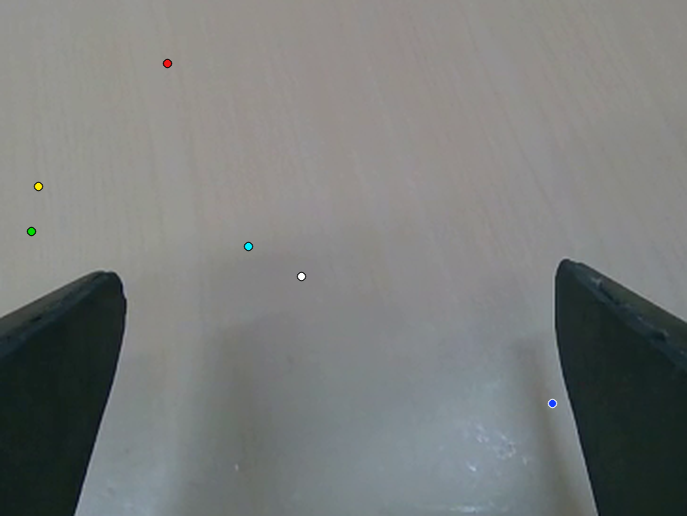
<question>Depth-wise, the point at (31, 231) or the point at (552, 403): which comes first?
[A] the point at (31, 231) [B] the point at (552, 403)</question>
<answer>[B]</answer>
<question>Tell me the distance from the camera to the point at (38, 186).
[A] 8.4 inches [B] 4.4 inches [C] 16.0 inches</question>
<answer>[A]</answer>
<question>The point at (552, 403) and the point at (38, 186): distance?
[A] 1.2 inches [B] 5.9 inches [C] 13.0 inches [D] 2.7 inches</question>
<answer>[B]</answer>
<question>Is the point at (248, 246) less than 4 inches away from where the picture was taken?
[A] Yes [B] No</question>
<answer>[B]</answer>
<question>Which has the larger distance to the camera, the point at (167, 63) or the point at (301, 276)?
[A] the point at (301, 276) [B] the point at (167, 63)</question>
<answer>[B]</answer>
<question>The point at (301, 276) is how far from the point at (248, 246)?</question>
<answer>0.7 inches</answer>
